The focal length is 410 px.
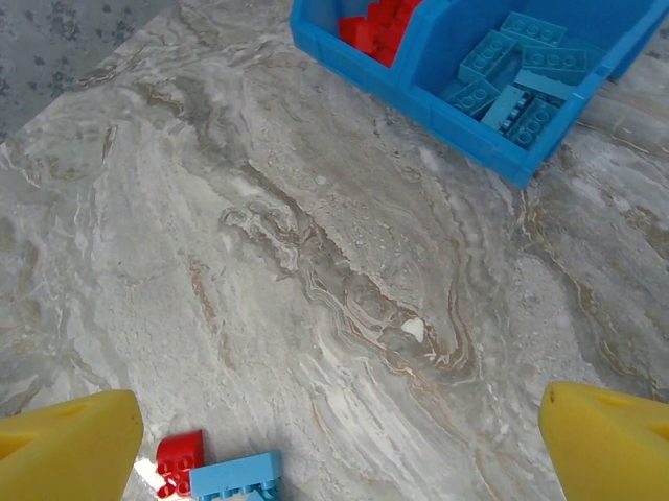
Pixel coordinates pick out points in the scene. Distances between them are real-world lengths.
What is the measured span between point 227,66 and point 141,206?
209mm

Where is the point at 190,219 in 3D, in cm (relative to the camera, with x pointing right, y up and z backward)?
(-15.2, 3.3, -42.6)

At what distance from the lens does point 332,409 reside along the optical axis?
34.1 centimetres

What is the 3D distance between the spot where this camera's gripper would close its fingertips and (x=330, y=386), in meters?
0.267

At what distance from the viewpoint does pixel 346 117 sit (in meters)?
0.458

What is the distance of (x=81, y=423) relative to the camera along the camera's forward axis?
0.244 ft

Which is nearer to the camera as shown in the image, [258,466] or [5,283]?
[258,466]

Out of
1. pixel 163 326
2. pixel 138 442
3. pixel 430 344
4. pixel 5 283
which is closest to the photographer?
pixel 138 442

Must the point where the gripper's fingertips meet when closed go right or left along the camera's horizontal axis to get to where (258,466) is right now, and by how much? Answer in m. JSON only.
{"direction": "left", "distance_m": 0.058}

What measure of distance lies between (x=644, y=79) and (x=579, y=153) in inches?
5.00

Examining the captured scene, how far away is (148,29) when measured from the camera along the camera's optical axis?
1.799ft

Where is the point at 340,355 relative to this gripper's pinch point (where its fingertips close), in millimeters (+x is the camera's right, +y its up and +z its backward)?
(3, -56, -264)

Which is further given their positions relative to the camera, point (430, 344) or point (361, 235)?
point (361, 235)

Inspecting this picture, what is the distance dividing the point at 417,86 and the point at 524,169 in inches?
5.12

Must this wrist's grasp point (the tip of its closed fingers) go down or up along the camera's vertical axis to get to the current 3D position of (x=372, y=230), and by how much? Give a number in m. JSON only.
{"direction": "up", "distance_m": 0.056}

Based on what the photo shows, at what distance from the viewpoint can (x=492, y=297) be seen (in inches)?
14.33

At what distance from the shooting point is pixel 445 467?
31.6 cm

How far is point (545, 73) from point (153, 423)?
50.9 cm

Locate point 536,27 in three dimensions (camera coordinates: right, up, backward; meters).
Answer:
(0.222, 0.248, -0.447)

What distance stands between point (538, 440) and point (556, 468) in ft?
0.896

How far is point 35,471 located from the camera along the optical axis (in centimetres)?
6.3

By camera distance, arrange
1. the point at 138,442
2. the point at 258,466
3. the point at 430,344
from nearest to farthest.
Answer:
the point at 138,442
the point at 258,466
the point at 430,344

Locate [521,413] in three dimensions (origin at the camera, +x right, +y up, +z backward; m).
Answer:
(0.149, -0.131, -0.326)

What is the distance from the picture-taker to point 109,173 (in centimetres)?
46.0

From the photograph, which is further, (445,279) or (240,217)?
(240,217)

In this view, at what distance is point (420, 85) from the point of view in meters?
0.408

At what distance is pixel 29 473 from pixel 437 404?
316mm
